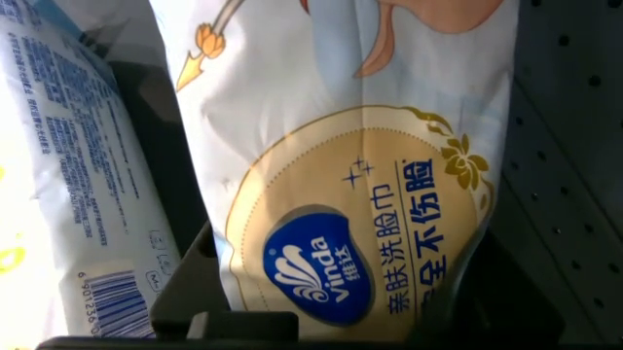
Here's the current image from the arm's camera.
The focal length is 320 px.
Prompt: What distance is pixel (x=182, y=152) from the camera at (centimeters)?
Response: 21.2 centimeters

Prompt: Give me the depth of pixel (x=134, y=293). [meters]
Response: 0.117 meters

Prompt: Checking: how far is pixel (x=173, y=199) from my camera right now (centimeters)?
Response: 20.5 centimeters

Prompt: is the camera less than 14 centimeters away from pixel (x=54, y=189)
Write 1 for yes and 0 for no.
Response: 1

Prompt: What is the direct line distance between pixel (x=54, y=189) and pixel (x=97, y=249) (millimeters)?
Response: 24 millimeters

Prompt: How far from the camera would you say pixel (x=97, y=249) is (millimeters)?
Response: 109 millimeters

